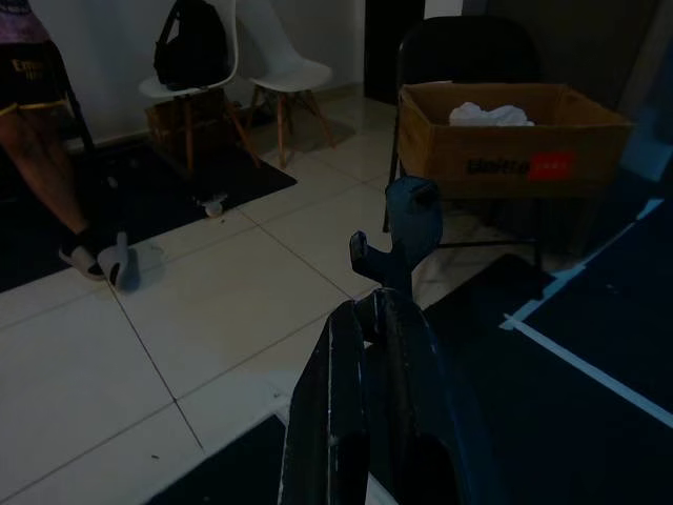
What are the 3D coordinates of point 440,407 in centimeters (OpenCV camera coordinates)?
(1.6, 2.5, 6.7)

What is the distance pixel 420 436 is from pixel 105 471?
107.6cm

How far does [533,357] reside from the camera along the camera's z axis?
1.074 meters

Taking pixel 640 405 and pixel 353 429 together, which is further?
pixel 640 405

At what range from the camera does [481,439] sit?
0.213 ft

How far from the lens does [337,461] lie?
0.201ft

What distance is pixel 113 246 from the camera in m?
1.358

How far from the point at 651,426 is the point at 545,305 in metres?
0.381

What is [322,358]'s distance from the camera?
80 mm

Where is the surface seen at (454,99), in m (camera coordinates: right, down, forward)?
(0.308, -0.387, 1.138)

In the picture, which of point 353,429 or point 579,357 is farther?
point 579,357

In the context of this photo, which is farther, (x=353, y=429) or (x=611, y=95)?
(x=611, y=95)

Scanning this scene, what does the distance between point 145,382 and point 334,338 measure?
1139 millimetres

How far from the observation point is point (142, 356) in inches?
44.78

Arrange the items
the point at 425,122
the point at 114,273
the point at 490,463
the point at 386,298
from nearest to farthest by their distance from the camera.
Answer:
the point at 490,463 < the point at 386,298 < the point at 425,122 < the point at 114,273

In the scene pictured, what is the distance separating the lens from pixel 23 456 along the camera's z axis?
0.943 meters

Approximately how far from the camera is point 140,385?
1065mm

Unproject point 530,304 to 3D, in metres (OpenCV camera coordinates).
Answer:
(0.548, 0.165, 1.230)

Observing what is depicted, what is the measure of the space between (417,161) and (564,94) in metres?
0.473

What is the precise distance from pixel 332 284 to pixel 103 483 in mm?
750

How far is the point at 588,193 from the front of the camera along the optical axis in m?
0.985

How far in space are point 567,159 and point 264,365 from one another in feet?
2.806

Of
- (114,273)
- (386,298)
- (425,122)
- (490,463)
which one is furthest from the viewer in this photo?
(114,273)
